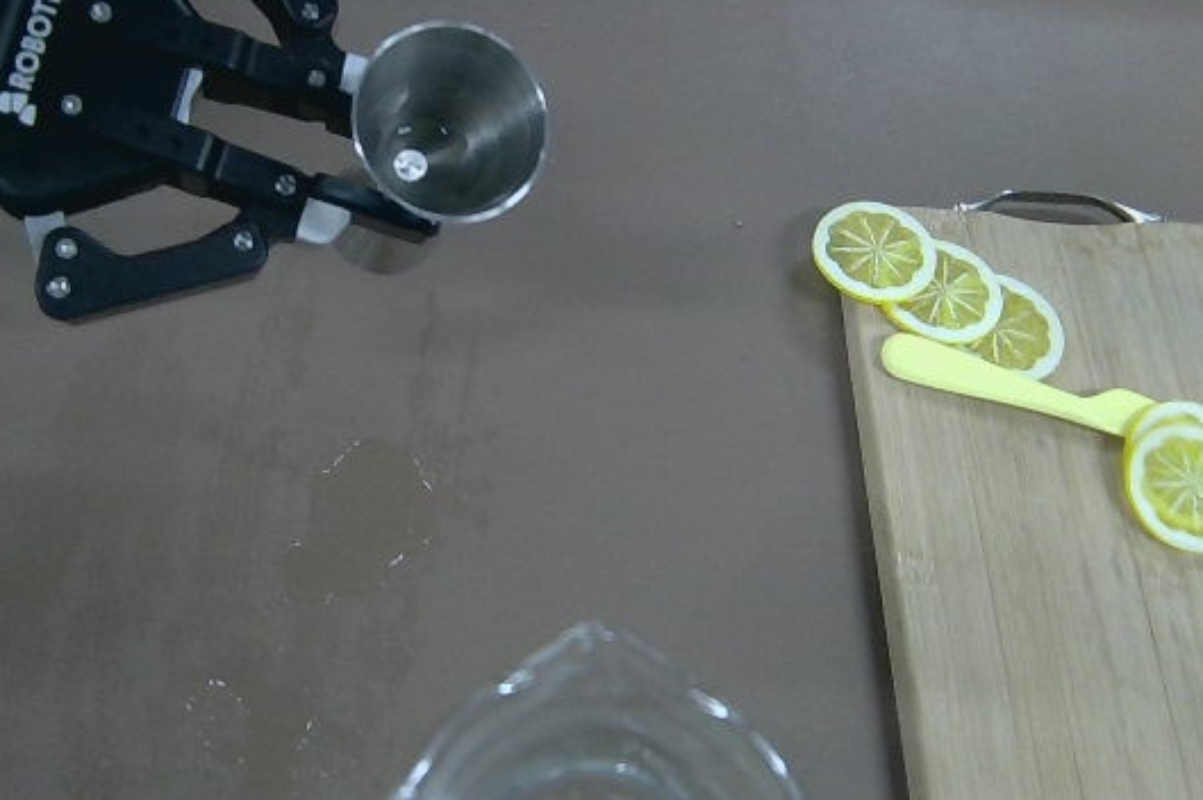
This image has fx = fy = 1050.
1. Measured from the camera's view, what's the offset of the lemon slice at column 874, row 248 from the wooden cutting board at column 1049, row 632 in left/right, up/down and forward/back?
1) left 4.7 centimeters, up 16.6 centimeters and forward 7.4 centimeters
2) right 4.7 centimeters, down 16.6 centimeters and forward 7.4 centimeters
3) right 4.7 centimeters, up 16.6 centimeters and forward 7.4 centimeters
4) left 4.7 centimeters, down 16.6 centimeters and forward 7.4 centimeters
1
2. Considering the gripper fingers open to 3 centimeters, is the lemon slice narrow enough to fit between them?
1) Yes
2) No
2
